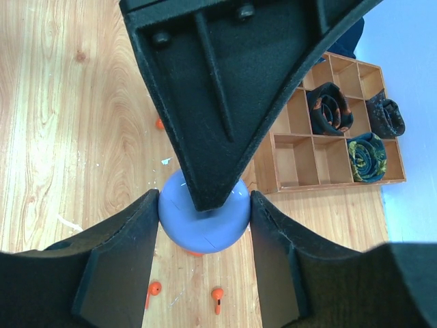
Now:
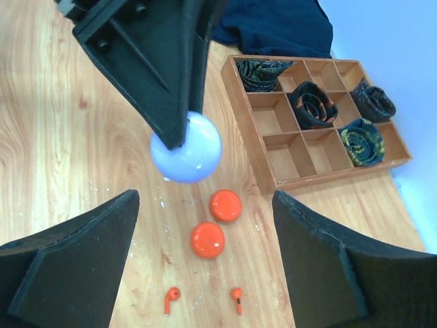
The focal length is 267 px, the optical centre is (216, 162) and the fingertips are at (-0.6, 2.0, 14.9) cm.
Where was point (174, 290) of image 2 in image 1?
[156, 284]
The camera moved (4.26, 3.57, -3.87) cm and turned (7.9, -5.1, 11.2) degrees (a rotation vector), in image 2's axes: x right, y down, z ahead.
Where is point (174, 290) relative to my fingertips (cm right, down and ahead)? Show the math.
Match in image 1: (156, 284)
Lens distortion: small
Corrected for the turn = (156, 284) rotated by (-7.9, 5.1, -11.2) degrees = (207, 338)
Disparity in y = 338 - 290 = 48 px
Pixels from centre = 338 - 162 = 176 px
Depth = (focal length * move down - pixels from centre * move ahead) / disparity = (267 * 3.57 - 176 * (-3.87)) / 48 = (953.19 - (-681.12)) / 48 = 1634.31 / 48 = 34.0 cm
Right of the camera = (x - centre x) * depth / focal length = (174 - 216) * 34.0 / 267 = -5.3 cm
Down from the camera = (y - centre y) * depth / focal length = (290 - 162) * 34.0 / 267 = 16.3 cm
From the fingertips = (right, down, depth) - fingertips = (-5.3, 16.3, 34.0) - (-0.6, 2.0, 14.9) = (-4.7, 14.3, 19.1) cm
Is that point where the fingertips would close? no
